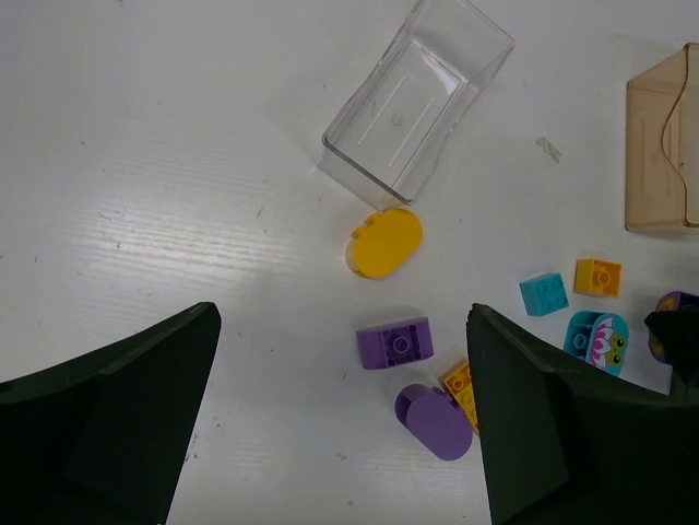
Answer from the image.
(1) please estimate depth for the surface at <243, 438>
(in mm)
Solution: ~340 millimetres.
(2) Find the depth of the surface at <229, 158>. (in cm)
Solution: ~34.4 centimetres.
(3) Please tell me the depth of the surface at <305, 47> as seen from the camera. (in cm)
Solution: ~36.0 centimetres.
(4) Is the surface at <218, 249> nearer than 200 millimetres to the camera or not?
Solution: No.
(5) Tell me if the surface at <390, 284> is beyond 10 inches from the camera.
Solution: Yes.
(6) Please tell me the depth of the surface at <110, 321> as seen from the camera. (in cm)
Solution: ~32.2 centimetres.
